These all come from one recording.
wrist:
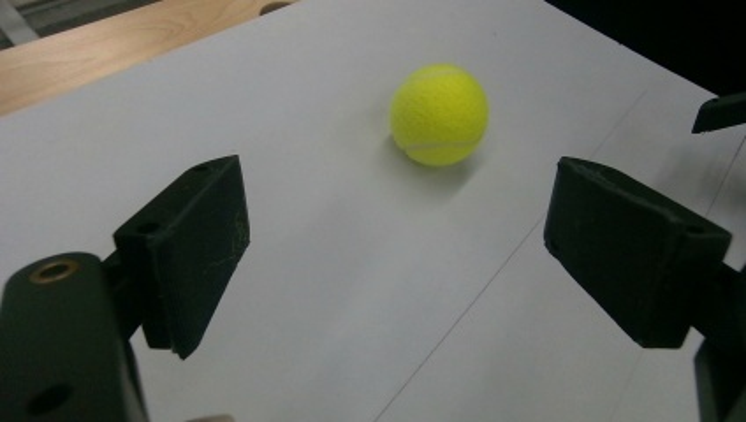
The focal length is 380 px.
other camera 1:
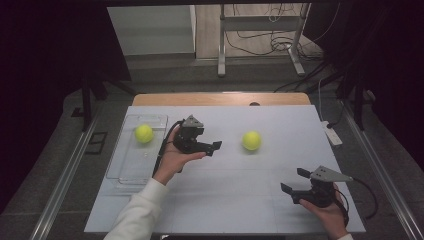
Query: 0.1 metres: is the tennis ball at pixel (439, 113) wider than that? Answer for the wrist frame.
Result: no
